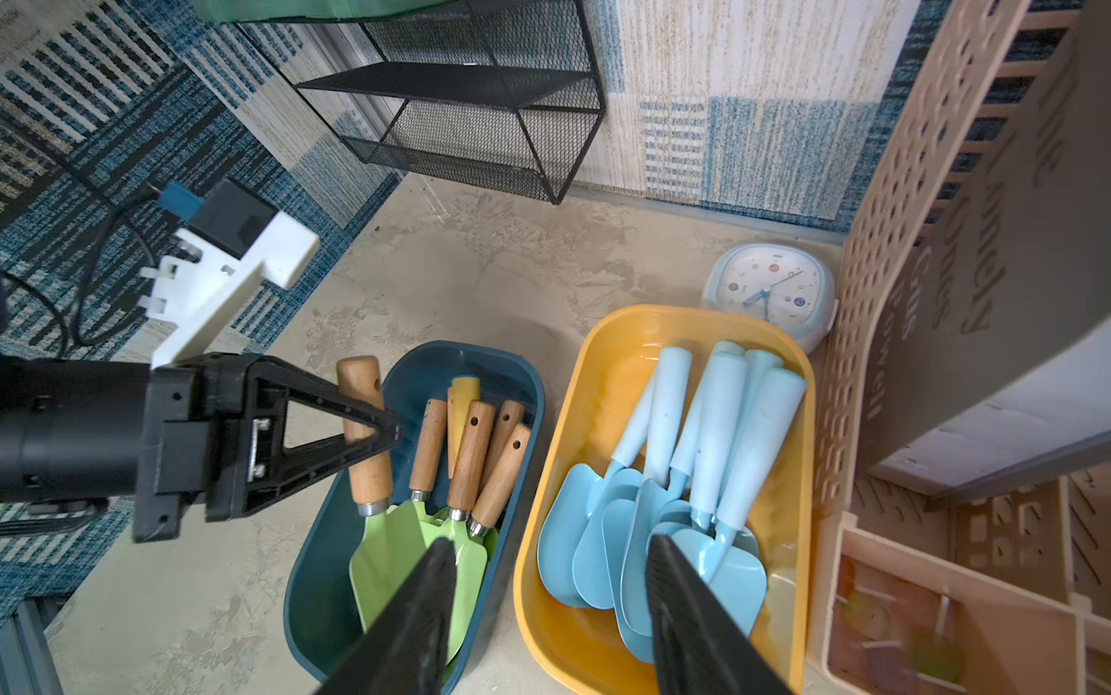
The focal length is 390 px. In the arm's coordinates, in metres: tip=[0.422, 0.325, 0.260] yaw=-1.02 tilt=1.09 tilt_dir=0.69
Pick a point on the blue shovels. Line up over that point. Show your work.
Blue shovels: at (721, 433)
Where the gripper would land: (625, 608)
Error right in the image ~ 0.077 m
Error up in the image ~ 0.095 m
Image right, in the arm's axes = (cos(yaw), sin(yaw)) = (cos(-1.02), sin(-1.02)) = (0.523, -0.852)
Image up, in the arm's axes = (-sin(yaw), cos(yaw)) = (0.852, 0.523)
Move = error right * image right + error up * image up = 0.077 * (0.523, -0.852) + 0.095 * (0.852, 0.523) = (0.121, -0.016) m
Target = tip + move = (0.422, 0.325) + (0.121, -0.016) = (0.543, 0.309) m
Length of the move = sqrt(0.121**2 + (-0.016)**2) = 0.122 m
Lined up already (within 0.02 m)? 0.122 >= 0.02, so no
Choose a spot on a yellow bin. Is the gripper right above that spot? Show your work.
Yellow bin: at (607, 361)
Where the gripper would land: (625, 608)
Error right in the image ~ 0.001 m
Error up in the image ~ 0.177 m
Image right, in the arm's axes = (cos(yaw), sin(yaw)) = (cos(-1.02), sin(-1.02)) = (0.523, -0.852)
Image up, in the arm's axes = (-sin(yaw), cos(yaw)) = (0.852, 0.523)
Move = error right * image right + error up * image up = 0.001 * (0.523, -0.852) + 0.177 * (0.852, 0.523) = (0.151, 0.092) m
Target = tip + move = (0.422, 0.325) + (0.151, 0.092) = (0.573, 0.417) m
Length of the move = sqrt(0.151**2 + 0.092**2) = 0.177 m
Lined up (within 0.02 m)? 0.177 >= 0.02, so no
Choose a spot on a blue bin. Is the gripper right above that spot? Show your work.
Blue bin: at (327, 559)
Where the gripper would land: (625, 608)
Error right in the image ~ -0.243 m
Error up in the image ~ 0.033 m
Image right, in the arm's axes = (cos(yaw), sin(yaw)) = (cos(-1.02), sin(-1.02)) = (0.523, -0.852)
Image up, in the arm's axes = (-sin(yaw), cos(yaw)) = (0.852, 0.523)
Move = error right * image right + error up * image up = -0.243 * (0.523, -0.852) + 0.033 * (0.852, 0.523) = (-0.099, 0.224) m
Target = tip + move = (0.422, 0.325) + (-0.099, 0.224) = (0.323, 0.549) m
Length of the move = sqrt((-0.099)**2 + 0.224**2) = 0.245 m
Lined up (within 0.02 m)? 0.245 >= 0.02, so no
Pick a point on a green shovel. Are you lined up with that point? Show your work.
Green shovel: at (367, 475)
Where the gripper would land: (625, 608)
Error right in the image ~ -0.151 m
Error up in the image ~ 0.065 m
Image right, in the arm's axes = (cos(yaw), sin(yaw)) = (cos(-1.02), sin(-1.02)) = (0.523, -0.852)
Image up, in the arm's axes = (-sin(yaw), cos(yaw)) = (0.852, 0.523)
Move = error right * image right + error up * image up = -0.151 * (0.523, -0.852) + 0.065 * (0.852, 0.523) = (-0.024, 0.163) m
Target = tip + move = (0.422, 0.325) + (-0.024, 0.163) = (0.398, 0.488) m
Length of the move = sqrt((-0.024)**2 + 0.163**2) = 0.165 m
Lined up (within 0.02 m)? 0.165 >= 0.02, so no
